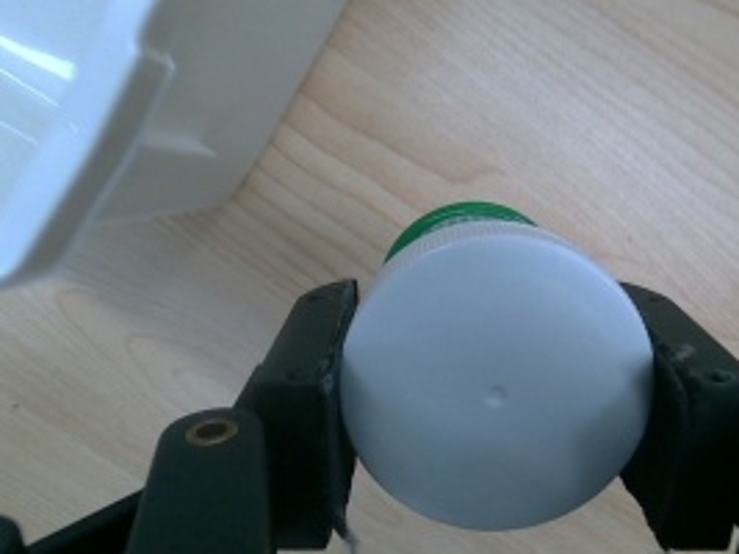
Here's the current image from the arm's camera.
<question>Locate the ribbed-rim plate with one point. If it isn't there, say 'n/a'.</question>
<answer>n/a</answer>
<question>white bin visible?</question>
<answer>Yes.</answer>
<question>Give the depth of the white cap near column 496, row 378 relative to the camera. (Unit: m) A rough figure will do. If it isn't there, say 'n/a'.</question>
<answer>Roughly 0.08 m.</answer>
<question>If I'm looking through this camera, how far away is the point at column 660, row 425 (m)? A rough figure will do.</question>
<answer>Roughly 0.07 m.</answer>
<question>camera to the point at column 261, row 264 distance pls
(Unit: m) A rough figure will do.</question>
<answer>Roughly 0.22 m.</answer>
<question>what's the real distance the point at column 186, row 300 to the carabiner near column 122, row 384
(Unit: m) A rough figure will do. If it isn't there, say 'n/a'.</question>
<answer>n/a</answer>
